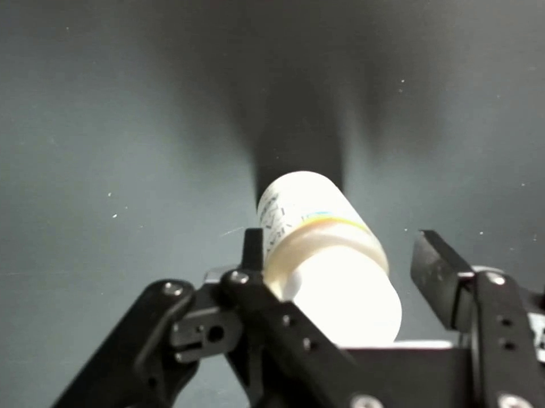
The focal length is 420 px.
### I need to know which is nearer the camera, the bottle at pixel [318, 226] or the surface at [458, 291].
The surface at [458, 291]

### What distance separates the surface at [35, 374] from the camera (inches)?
11 in

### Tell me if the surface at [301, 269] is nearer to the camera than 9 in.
Yes

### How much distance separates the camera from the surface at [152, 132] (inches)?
9 in

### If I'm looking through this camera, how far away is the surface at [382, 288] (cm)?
14 cm

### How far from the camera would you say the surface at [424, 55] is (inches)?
9 in

